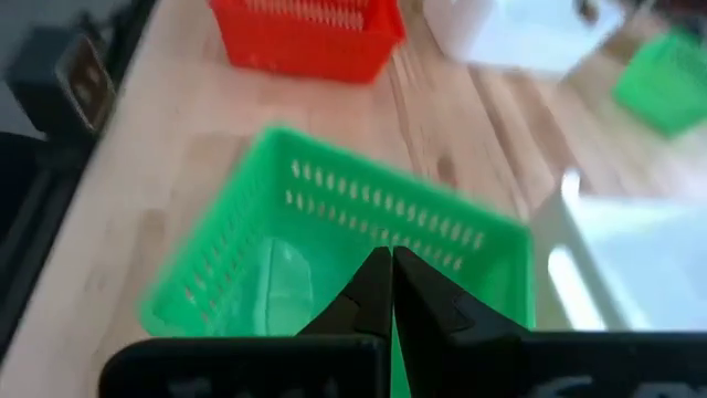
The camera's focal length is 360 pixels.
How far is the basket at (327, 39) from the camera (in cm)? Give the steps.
Physical size ≈ 14.7 cm
Edge pixels: (224, 41), (400, 41)
Apparent size = 400 − 224 = 176 px
Depth = focal length × physical size / apparent size = 360 × 14.7 / 176 = 30.1 cm
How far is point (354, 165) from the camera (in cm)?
20.7
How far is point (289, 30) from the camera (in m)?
0.290
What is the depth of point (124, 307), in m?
0.190
